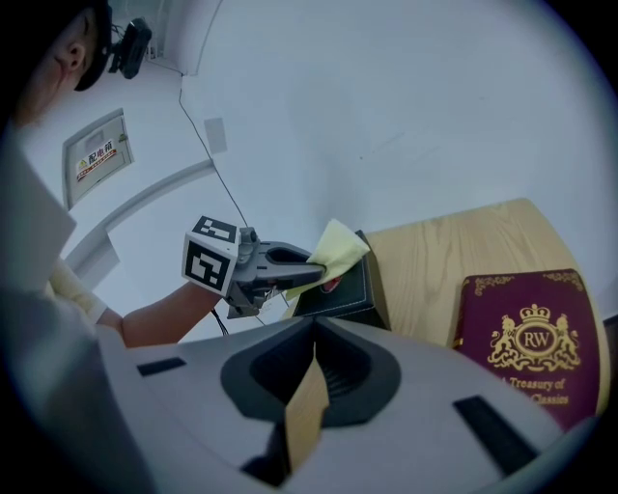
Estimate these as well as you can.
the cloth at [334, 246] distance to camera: 214 mm
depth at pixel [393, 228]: 421 mm
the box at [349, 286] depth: 194 mm
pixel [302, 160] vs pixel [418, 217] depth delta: 116 mm
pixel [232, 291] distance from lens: 164 mm
